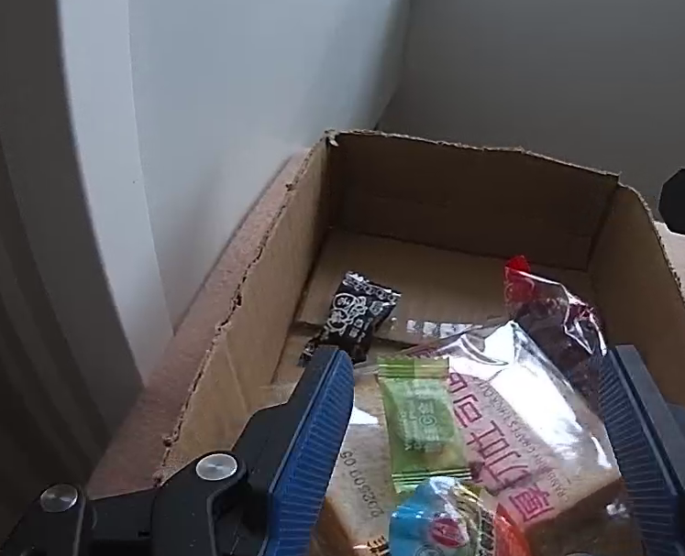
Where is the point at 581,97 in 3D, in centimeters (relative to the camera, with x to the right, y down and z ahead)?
(33.4, -25.6, 71.7)

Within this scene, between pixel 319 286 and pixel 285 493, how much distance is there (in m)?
0.199

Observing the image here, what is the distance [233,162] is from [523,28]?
556 mm

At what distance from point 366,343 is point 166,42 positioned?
0.152 m

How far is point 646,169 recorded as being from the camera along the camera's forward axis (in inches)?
29.73

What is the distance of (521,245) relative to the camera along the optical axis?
0.301 m

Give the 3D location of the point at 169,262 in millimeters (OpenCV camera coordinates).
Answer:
(-80, -5, 251)

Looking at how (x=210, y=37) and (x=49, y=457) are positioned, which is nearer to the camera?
(x=210, y=37)

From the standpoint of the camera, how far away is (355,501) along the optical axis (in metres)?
0.157

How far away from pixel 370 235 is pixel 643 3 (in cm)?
58.3

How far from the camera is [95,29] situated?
148 mm

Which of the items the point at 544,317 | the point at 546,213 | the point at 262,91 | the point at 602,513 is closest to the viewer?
the point at 602,513

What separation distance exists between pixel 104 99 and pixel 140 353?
0.106 m

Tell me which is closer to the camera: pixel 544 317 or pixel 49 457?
pixel 544 317

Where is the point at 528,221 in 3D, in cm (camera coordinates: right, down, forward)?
(10.0, -3.0, 29.2)

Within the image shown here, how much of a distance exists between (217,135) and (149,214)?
7.0 cm

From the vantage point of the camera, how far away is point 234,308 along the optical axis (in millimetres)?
192

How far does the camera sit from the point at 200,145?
10.12 inches

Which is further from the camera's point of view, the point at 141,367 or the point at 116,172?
the point at 141,367

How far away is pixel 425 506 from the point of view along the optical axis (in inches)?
5.42

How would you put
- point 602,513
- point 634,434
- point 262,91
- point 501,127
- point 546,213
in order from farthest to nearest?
point 501,127 > point 262,91 > point 546,213 > point 602,513 > point 634,434

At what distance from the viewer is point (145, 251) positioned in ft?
0.719

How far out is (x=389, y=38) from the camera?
0.630 metres
